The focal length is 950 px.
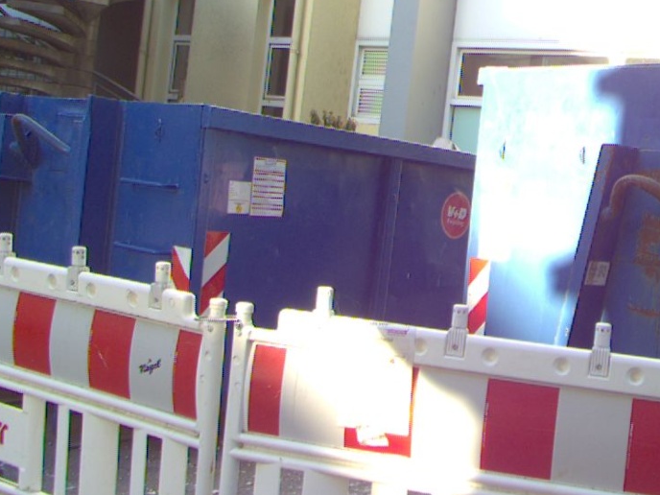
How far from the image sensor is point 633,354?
12.3ft

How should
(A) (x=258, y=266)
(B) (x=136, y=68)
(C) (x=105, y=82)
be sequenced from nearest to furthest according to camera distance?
1. (A) (x=258, y=266)
2. (C) (x=105, y=82)
3. (B) (x=136, y=68)

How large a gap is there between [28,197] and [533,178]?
10.0 feet

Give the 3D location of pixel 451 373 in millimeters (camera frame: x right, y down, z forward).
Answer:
(809, 808, 6265)

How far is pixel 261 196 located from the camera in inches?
197

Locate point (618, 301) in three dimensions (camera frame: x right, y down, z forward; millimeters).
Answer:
(1209, 221, 3854)

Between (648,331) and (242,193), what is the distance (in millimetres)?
2183

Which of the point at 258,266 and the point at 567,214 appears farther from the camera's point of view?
the point at 258,266

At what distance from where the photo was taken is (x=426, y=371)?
6.03 meters

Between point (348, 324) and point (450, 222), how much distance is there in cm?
100

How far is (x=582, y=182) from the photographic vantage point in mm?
4025

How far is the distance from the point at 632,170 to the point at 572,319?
65 centimetres

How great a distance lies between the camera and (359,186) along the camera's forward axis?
5.44 metres

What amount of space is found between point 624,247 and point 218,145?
1022 centimetres

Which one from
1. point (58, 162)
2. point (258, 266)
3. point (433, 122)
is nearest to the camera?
point (258, 266)

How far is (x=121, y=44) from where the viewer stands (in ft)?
52.0

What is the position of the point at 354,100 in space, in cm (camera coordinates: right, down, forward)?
(36, -196, 1328)

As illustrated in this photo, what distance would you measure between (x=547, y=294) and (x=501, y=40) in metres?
8.14

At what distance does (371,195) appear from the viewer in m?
5.53

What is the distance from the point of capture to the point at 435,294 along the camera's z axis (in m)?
5.99

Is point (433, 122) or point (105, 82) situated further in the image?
point (105, 82)

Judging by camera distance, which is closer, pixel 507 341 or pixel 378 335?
pixel 507 341

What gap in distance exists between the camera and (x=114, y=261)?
5.16 metres
